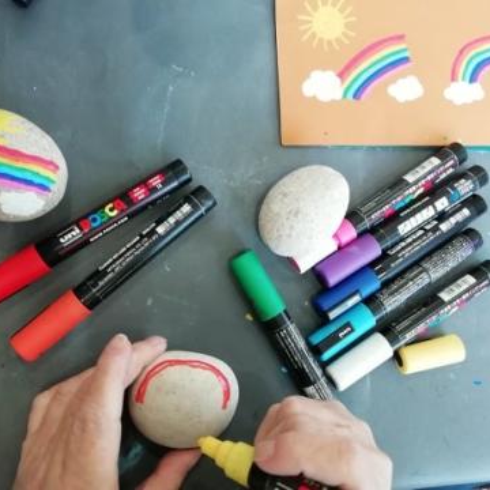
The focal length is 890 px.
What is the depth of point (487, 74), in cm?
56.9
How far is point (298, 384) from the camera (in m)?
0.523
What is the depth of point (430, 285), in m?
0.553
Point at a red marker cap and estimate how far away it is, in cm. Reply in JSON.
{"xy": [6, 278], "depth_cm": 49.8}
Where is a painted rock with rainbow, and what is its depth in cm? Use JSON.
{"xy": [0, 165], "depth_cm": 46.9}
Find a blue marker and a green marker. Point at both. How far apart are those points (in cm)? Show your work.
Blue marker: at (392, 296), depth ~ 54.2 cm
Green marker: at (281, 325), depth ~ 51.8 cm
Gap across the image ~ 7.0 cm
Depth gap = 54.2 - 51.8 = 2.4 cm
Distance = sqrt(gap across the image**2 + depth gap**2) = sqrt(7.0**2 + 2.4**2) = 7.4 cm
